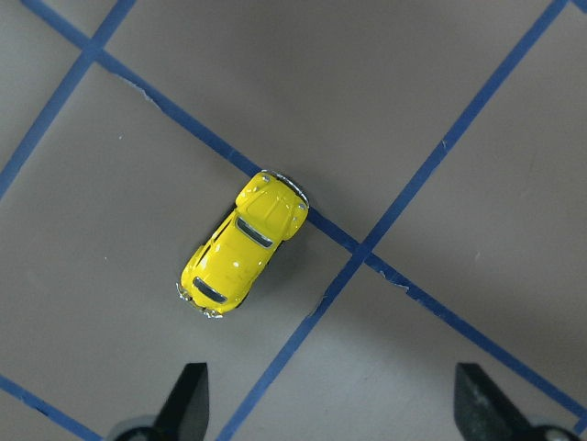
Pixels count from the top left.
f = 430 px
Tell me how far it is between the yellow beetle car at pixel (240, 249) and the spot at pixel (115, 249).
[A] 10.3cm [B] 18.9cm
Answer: A
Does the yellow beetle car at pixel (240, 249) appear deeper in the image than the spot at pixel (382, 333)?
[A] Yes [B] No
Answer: B
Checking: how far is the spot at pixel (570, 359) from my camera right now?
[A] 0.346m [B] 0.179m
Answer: A
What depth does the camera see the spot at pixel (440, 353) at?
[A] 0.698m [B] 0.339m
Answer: B
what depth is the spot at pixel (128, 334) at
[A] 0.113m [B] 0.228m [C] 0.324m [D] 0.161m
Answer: C
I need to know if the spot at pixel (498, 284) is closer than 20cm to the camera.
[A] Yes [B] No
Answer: B
